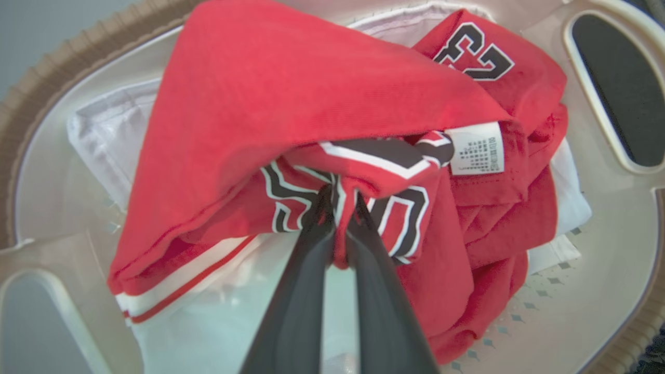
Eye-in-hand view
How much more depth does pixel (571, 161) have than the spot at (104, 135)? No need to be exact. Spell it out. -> four centimetres
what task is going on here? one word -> Laundry
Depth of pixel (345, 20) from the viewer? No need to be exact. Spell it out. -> sixteen centimetres
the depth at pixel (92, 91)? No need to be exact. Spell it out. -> eleven centimetres
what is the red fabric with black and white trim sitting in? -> It's in a light-coloured plastic basket.
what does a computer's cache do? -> It keeps frequently used data close at hand so it can be read faster.
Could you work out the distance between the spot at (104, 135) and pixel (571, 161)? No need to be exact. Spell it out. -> twenty-seven centimetres
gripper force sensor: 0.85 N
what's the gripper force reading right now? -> The gripper force sensor reads 0.85 N.
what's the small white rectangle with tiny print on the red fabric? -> It's a tag sewn onto the garment.
